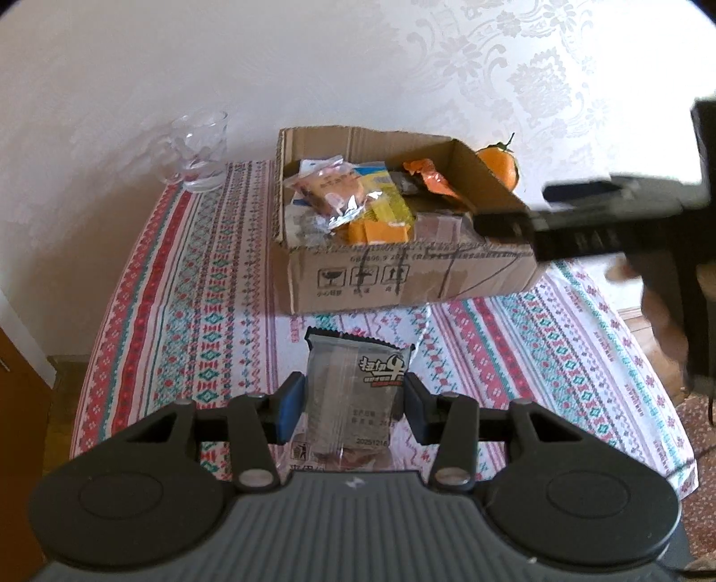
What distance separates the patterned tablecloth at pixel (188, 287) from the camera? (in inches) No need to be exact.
approximately 11 inches

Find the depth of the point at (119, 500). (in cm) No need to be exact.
approximately 4 centimeters

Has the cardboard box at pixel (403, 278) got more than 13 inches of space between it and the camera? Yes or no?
no

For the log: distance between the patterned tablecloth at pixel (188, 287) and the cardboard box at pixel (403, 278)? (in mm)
approximately 189 millimeters

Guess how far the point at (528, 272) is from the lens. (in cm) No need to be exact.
approximately 28 centimeters

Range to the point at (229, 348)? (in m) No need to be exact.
approximately 0.24 meters

